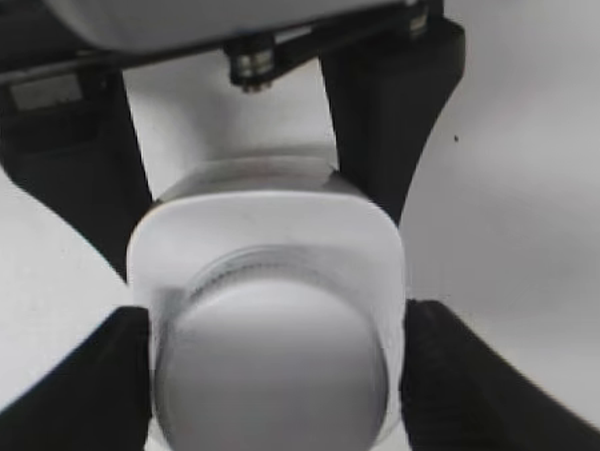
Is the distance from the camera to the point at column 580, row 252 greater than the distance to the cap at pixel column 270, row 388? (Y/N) Y
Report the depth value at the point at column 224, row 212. It's 12.7 cm away.
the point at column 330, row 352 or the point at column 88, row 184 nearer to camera The point at column 330, row 352 is nearer.
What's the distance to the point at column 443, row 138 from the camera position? I'd estimate 22.2 cm.
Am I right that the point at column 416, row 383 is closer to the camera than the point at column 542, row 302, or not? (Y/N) Y
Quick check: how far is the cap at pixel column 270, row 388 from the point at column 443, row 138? Estimated: 13.9 cm.
